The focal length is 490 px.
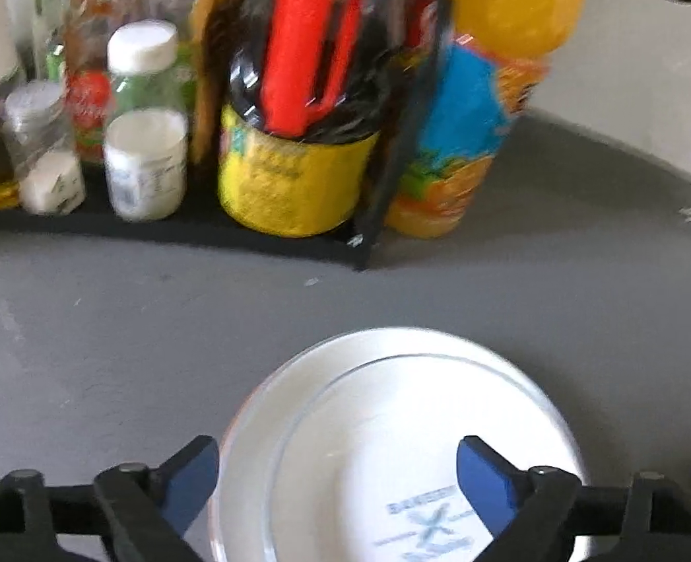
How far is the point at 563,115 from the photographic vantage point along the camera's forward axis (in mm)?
493

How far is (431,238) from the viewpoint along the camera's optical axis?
39.6 cm

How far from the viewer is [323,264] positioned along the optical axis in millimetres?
354

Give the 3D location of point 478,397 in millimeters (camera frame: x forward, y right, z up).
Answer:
(287, 82, -71)

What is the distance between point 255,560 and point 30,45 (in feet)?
1.156

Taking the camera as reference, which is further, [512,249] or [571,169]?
[571,169]

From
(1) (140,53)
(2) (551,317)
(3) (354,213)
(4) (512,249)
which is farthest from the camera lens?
(4) (512,249)

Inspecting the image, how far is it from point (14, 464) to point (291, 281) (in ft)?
0.717

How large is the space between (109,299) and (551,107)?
0.473 meters

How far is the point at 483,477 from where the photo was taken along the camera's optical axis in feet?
0.372

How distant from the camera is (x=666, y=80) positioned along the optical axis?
43.8 cm

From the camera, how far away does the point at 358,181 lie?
0.312 m

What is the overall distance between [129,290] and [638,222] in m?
0.538

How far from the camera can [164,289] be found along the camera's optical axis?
1.016 ft

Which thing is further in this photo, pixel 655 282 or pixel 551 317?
pixel 655 282

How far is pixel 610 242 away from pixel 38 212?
1.722 feet

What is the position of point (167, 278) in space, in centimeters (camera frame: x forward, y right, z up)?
(31.6, -12.0, 0.3)

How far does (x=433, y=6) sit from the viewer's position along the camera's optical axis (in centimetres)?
22.1

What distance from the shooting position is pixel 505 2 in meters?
0.232

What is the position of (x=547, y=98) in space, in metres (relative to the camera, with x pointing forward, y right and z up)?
(0.478, 0.219, 0.203)

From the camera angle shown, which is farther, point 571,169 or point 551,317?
point 571,169

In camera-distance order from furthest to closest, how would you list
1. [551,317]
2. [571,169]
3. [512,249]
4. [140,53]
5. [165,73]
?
1. [571,169]
2. [512,249]
3. [551,317]
4. [165,73]
5. [140,53]

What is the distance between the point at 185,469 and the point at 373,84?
23.0 cm
